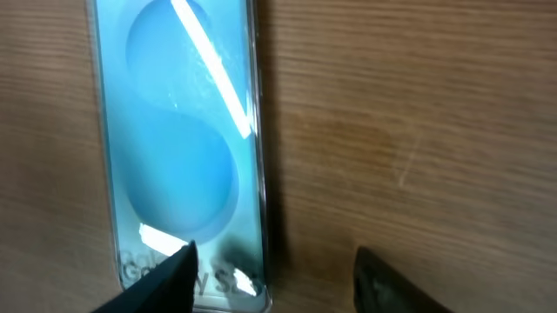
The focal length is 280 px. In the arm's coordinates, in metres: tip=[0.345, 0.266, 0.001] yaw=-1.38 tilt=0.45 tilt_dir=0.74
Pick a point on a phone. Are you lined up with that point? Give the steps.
Phone: at (175, 44)
Spot straight below the gripper: (283, 245)
Error right in the picture ≈ -0.039 m
Error up in the picture ≈ 0.076 m
Picture right, in the arm's axes = (cos(yaw), sin(yaw)) = (cos(-1.38), sin(-1.38)) = (0.190, -0.982)
Picture up, in the arm's axes = (-sin(yaw), cos(yaw)) = (0.982, 0.190)
Move = error right * picture right + error up * picture up = -0.039 * (0.190, -0.982) + 0.076 * (0.982, 0.190) = (0.067, 0.053) m
Target = tip + move = (0.345, 0.266) + (0.067, 0.053) = (0.412, 0.319) m
Distance to move = sqrt(0.067^2 + 0.053^2) = 0.085 m
Lined up (within 0.02 m)? 0.085 >= 0.02, so no
